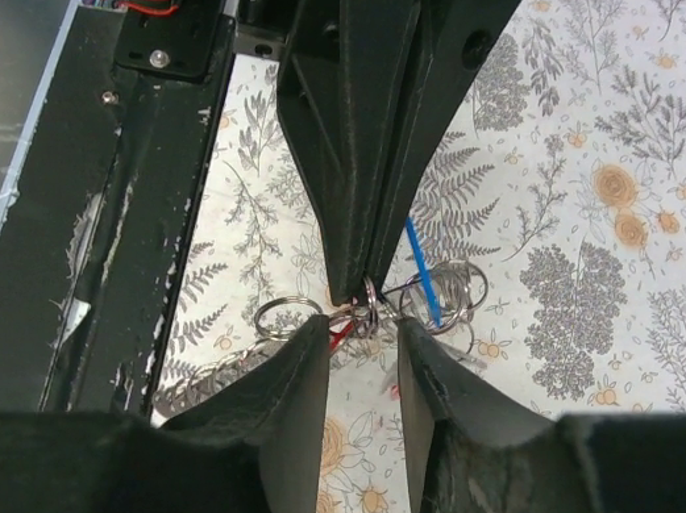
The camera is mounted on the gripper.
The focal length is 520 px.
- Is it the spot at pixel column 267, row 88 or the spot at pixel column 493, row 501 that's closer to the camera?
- the spot at pixel column 493, row 501
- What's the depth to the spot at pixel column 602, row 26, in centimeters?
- 48.8 centimeters
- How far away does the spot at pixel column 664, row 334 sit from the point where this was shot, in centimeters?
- 39.7 centimeters
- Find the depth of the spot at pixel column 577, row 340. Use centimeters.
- 38.8 centimeters
